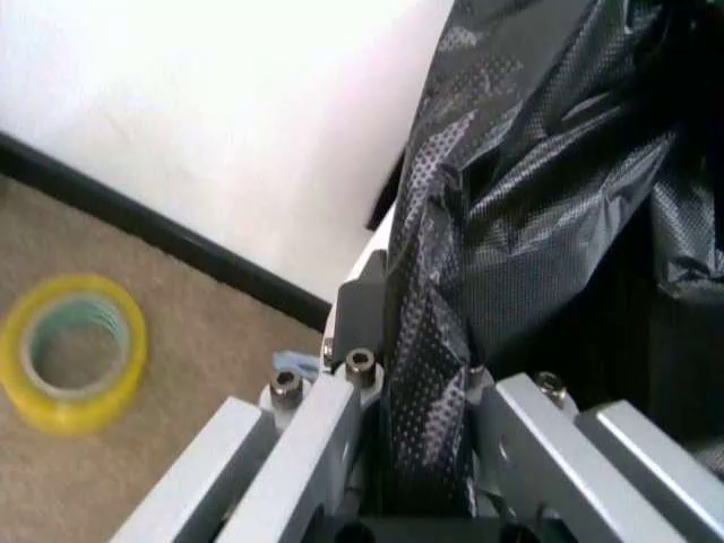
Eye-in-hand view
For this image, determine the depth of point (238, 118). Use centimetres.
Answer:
~38.4 centimeters
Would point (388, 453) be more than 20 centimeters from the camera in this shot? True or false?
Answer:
false
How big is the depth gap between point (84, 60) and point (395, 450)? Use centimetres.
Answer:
~27.4 centimeters
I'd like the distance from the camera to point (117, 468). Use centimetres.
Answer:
~38.3 centimeters
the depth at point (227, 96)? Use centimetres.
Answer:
~36.9 centimeters
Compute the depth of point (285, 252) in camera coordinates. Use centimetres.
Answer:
~50.4 centimeters
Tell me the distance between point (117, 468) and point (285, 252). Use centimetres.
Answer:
~26.3 centimeters
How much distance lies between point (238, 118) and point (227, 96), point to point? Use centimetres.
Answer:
~2.0 centimeters
